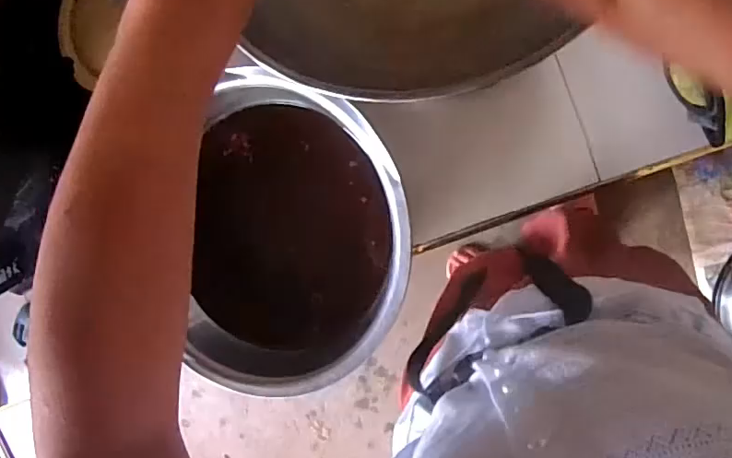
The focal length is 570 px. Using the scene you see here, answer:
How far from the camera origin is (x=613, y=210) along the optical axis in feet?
4.42

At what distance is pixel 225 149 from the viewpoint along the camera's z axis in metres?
0.57

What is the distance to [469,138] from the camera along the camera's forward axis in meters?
0.56

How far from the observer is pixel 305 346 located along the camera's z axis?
0.57 metres

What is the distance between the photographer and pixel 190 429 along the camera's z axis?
5.989ft

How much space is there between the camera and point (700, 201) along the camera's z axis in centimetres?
122.1

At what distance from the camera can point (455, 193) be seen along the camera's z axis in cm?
56.5

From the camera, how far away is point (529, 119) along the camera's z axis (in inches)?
20.90
